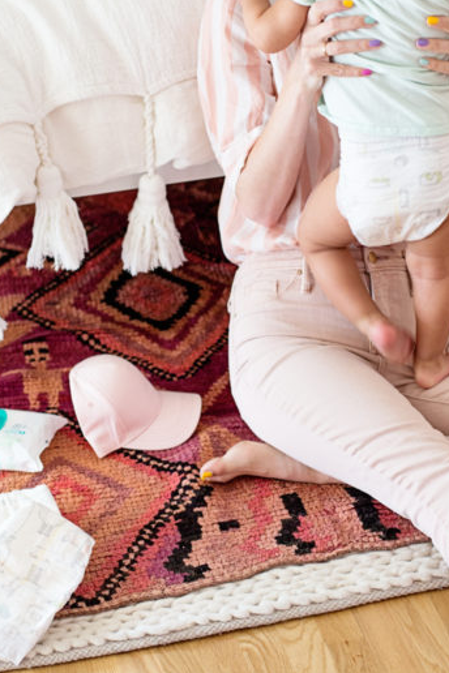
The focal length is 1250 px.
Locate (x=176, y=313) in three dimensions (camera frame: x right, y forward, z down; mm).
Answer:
(-69, 1803, -33)

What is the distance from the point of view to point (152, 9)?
1.50 m

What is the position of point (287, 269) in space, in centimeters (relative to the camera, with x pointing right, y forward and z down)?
(8, 152, -8)

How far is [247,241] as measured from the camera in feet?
5.10

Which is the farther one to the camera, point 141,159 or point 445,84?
point 141,159

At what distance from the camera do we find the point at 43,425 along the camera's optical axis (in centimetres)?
157

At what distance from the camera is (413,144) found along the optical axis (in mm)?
1305

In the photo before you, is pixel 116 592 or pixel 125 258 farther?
pixel 125 258

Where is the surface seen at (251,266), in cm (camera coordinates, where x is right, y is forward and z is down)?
(3, 155, -9)

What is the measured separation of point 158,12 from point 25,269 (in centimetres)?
53

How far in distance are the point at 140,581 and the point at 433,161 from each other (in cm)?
56

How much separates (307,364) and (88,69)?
44 centimetres

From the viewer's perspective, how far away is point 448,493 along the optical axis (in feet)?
4.29

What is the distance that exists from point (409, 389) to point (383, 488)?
0.16 m

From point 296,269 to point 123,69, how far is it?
0.32 meters

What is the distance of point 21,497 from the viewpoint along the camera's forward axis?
4.78 ft

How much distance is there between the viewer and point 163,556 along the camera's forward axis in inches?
55.7

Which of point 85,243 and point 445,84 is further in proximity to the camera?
point 85,243

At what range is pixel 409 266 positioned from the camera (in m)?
1.43

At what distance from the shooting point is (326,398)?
55.0 inches

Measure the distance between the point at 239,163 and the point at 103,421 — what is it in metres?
0.36
